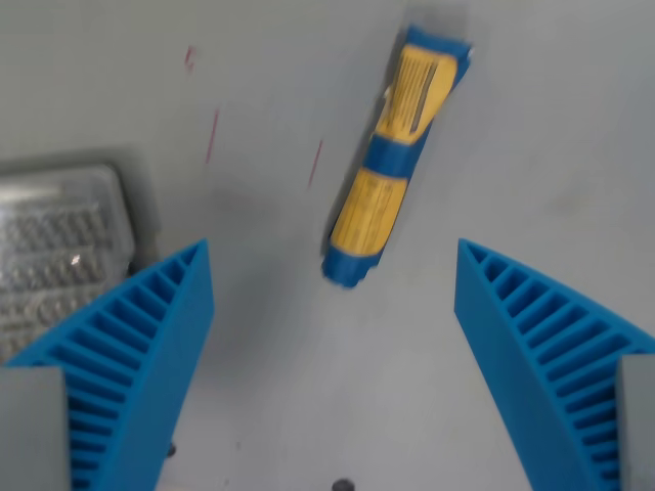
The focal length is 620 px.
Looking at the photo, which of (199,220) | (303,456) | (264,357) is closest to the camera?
(199,220)

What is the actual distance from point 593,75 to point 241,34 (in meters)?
0.20

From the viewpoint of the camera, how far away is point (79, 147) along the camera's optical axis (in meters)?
0.38

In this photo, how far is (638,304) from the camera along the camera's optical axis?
421mm

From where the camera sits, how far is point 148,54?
35.5 cm

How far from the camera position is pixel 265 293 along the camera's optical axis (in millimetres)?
416

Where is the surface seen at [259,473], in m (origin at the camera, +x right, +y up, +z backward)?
(-0.054, -0.169, -0.474)

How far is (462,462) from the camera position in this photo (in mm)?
473

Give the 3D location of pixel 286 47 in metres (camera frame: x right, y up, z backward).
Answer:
(-0.026, 0.117, -0.354)

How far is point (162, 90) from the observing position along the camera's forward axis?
0.36 m

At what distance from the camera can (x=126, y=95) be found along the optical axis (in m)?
0.36

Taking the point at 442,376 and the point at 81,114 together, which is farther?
the point at 442,376

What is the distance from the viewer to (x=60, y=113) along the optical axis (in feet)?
1.20

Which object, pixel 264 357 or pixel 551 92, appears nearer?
pixel 551 92

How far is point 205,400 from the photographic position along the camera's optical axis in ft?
1.47

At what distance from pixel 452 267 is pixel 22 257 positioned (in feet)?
0.89

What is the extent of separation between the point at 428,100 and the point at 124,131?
0.18m

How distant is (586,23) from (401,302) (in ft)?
0.66

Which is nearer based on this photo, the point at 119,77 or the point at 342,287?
the point at 119,77

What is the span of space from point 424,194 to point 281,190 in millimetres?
90

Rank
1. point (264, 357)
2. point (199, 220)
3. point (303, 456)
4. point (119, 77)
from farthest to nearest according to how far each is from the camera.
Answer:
1. point (303, 456)
2. point (264, 357)
3. point (199, 220)
4. point (119, 77)

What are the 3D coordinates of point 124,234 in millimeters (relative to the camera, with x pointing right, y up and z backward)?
(-127, 11, -381)

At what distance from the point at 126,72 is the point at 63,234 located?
10.5 cm
